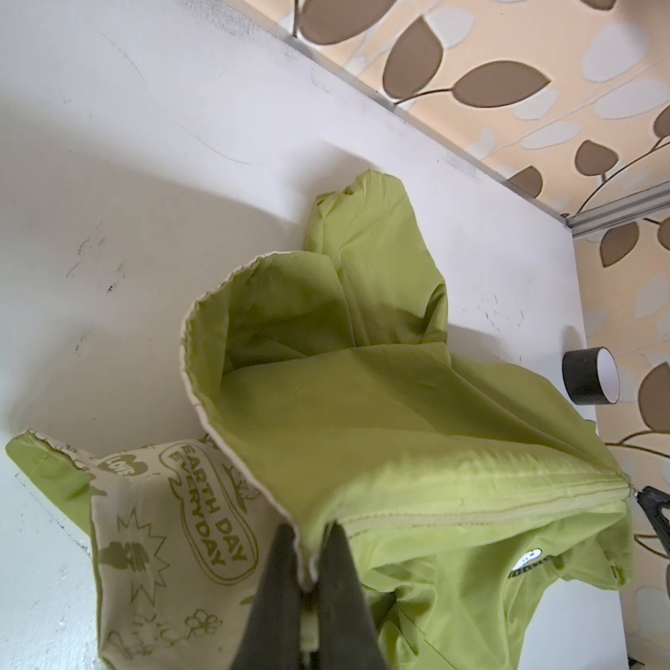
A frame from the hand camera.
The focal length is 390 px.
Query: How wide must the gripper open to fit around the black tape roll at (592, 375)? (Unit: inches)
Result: around 3.6 in
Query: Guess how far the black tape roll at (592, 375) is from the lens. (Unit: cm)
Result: around 60.8 cm
